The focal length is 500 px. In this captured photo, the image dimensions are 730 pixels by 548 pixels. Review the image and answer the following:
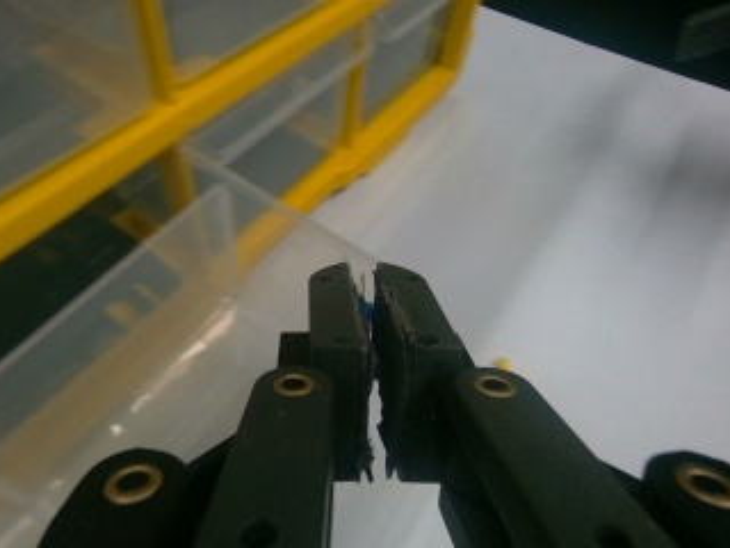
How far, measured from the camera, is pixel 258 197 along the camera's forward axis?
0.16 m

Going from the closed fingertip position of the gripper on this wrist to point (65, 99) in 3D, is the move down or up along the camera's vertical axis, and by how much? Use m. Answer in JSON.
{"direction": "up", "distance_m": 0.056}

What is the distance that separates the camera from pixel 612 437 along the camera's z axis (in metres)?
0.24

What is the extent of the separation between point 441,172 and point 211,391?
0.679 feet

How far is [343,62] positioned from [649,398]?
0.22 m

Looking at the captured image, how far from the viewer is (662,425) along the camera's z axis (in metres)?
0.25

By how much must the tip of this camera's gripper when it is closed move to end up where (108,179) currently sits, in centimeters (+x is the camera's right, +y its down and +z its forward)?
(-8.0, -3.8, 3.6)

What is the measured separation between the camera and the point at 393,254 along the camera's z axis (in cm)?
29.3

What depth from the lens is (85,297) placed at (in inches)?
5.42

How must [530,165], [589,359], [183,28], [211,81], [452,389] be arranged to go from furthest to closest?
[530,165] → [589,359] → [211,81] → [183,28] → [452,389]

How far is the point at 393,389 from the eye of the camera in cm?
8.6

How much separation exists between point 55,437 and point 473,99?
356 mm

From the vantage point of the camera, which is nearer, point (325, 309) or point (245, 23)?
point (325, 309)

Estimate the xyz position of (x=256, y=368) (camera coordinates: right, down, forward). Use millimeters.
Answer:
(-53, 46, 239)

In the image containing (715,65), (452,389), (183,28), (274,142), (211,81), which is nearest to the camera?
(452,389)

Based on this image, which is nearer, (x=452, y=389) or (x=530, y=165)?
(x=452, y=389)

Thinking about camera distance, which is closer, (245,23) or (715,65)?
(245,23)

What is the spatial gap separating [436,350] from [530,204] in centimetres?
27.4

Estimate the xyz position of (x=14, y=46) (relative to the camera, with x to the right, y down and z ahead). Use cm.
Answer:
(-8.5, -5.5, 11.3)

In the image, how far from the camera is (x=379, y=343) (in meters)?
0.10

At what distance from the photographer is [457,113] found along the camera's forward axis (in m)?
0.38

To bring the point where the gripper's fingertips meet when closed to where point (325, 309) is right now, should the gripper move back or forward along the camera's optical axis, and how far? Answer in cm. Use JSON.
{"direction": "back", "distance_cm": 2.2}

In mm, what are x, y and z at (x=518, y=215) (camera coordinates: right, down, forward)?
(96, -37, 323)

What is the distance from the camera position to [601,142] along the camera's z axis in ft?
1.24

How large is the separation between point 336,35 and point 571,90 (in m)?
0.27

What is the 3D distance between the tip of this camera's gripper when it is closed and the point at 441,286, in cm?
17.5

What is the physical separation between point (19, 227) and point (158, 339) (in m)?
0.07
